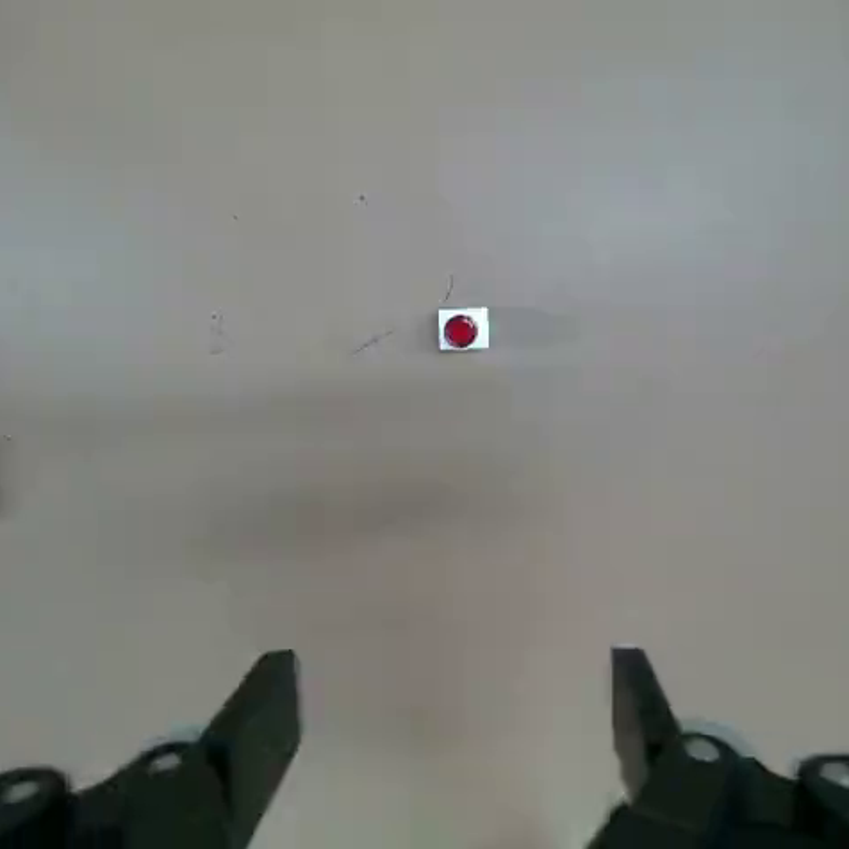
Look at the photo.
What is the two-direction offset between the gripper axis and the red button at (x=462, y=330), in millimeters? left 18 millimeters, then up 81 millimeters
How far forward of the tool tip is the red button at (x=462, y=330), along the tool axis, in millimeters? 354 millimeters
